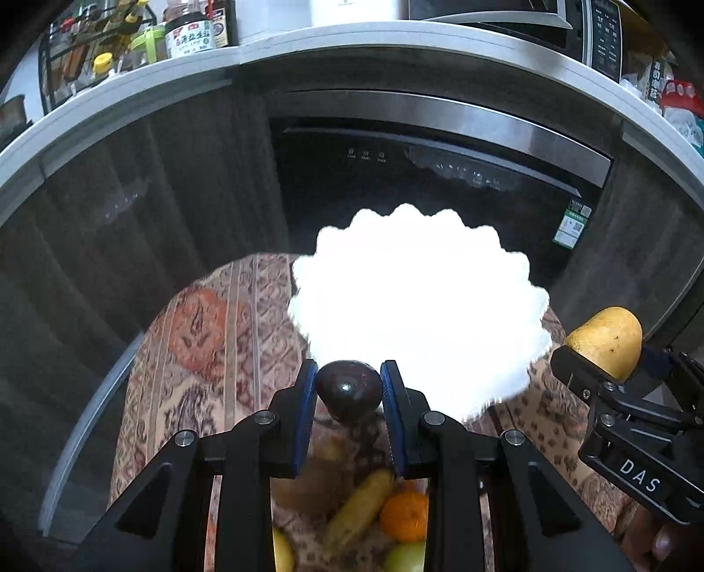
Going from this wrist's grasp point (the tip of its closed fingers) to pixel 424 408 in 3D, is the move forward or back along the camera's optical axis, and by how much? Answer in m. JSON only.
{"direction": "back", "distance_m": 0.048}

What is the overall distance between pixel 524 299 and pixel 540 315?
0.035 meters

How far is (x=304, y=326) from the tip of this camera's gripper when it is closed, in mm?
123

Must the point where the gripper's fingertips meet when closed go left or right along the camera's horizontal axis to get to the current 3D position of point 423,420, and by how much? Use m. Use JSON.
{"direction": "right", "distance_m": 0.022}

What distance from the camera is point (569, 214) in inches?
11.93

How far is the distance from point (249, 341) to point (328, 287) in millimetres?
116

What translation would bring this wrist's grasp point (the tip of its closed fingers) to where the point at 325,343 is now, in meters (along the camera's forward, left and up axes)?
(0.115, 0.021, -0.006)

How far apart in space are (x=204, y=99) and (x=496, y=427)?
0.622 meters

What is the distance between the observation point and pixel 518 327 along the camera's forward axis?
263 mm

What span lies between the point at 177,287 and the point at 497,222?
575mm

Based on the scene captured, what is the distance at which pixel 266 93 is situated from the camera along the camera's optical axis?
1.247 feet

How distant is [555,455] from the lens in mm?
189

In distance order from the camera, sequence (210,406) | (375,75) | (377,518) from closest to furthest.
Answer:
(377,518) → (210,406) → (375,75)

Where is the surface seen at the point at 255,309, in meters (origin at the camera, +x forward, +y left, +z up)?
(0.338, 0.121, -0.014)

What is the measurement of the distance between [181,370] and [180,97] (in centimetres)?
41.0

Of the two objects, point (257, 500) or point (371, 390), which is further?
point (371, 390)

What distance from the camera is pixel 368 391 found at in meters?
0.106

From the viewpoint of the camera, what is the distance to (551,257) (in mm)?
373

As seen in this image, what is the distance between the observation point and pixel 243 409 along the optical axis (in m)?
0.251

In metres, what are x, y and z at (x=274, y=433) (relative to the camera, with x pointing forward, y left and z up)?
(0.071, 0.022, -0.039)

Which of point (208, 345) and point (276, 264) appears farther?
point (276, 264)

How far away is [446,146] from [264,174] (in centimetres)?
37.7

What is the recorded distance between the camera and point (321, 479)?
19.5 cm

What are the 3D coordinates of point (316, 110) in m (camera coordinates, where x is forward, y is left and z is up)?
(0.379, 0.055, 0.322)

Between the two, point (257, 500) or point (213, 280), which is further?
point (213, 280)

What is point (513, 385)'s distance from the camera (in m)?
0.198

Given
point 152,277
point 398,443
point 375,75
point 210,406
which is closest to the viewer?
point 398,443
